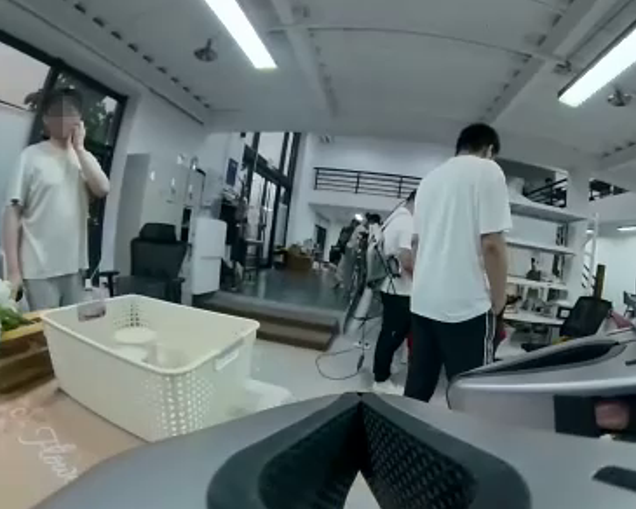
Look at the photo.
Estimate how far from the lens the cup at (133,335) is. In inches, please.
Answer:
Around 18.1 in.
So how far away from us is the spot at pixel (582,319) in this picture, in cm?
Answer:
Around 173.7 cm.
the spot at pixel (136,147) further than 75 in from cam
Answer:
Yes.
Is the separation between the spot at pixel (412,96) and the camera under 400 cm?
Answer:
Yes.
